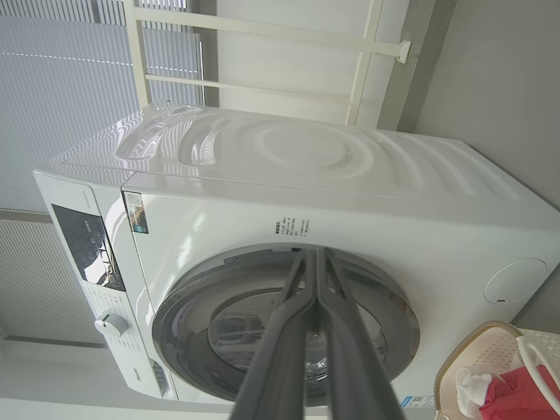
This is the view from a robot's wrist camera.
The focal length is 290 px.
checking depth order, point (333, 85) or point (513, 205) nearer the camera? Looks like point (513, 205).
Quick one: depth of point (212, 214)? That's 0.41 m.
How far into the scene is point (34, 223), counting from the camera? 1.80 m.
Give the depth of point (203, 168) relative to the camera. 0.49 m.
In this picture, how far from the camera is point (2, 116)? It's about 1.50 m away.
How far back from the lens is point (56, 108)? Depth: 1.51 m.
What is the Euclidean distance between point (333, 85) and point (34, 223)? The distance is about 1.89 m.
